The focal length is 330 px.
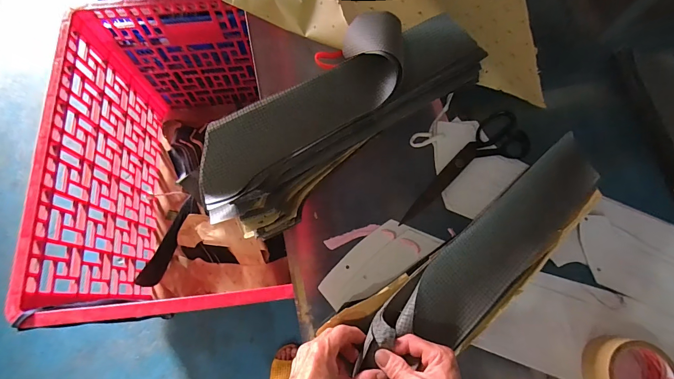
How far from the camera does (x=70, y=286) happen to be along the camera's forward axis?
28.50 inches

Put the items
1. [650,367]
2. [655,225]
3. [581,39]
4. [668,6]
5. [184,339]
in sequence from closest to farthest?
[650,367]
[655,225]
[184,339]
[668,6]
[581,39]

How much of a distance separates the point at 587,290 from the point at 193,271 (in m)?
1.01

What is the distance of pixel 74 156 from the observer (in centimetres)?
76.5

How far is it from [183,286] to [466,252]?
92.7 cm

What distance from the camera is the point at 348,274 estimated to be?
19.03 inches

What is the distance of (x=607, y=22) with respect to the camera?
1500 mm

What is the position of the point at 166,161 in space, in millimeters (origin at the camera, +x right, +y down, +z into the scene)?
(-616, -100, 1166)

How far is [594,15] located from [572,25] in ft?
0.51

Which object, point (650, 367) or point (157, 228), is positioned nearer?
point (650, 367)

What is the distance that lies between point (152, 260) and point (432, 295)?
911 mm

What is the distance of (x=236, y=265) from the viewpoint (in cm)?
101.3

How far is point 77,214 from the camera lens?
0.76 meters

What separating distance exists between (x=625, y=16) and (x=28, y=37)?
8.143 ft

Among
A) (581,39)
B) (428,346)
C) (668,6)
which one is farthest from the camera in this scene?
(581,39)

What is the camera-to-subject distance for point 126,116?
3.227 feet

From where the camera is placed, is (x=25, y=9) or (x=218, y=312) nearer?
(x=218, y=312)

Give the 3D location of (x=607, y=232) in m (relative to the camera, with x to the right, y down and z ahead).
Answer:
(0.421, 0.066, 0.513)

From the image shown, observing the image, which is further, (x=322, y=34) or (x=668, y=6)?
(x=668, y=6)

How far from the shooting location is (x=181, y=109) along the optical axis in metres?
1.20

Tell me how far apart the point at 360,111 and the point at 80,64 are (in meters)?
0.78

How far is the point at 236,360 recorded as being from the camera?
102.8cm

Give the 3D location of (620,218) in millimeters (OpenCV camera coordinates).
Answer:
(446, 46, 519)
